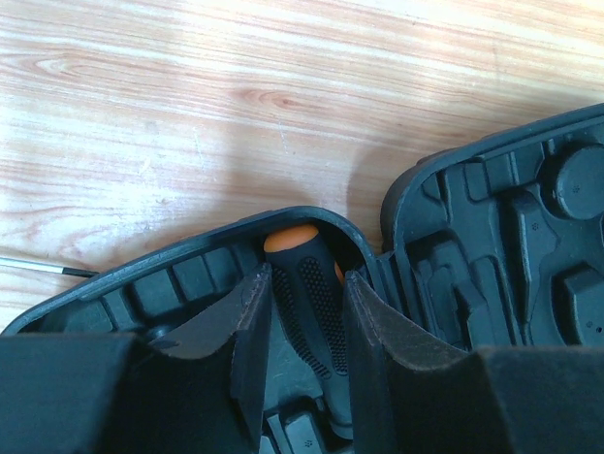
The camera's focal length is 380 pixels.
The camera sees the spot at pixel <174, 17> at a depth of 14.7 cm.
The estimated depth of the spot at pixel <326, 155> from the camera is 16.8 cm.
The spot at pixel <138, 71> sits 14.8 cm from the camera.
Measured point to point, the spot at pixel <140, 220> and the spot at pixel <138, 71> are 5.9 cm apart.
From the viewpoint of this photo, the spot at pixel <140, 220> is 15.9 cm away.
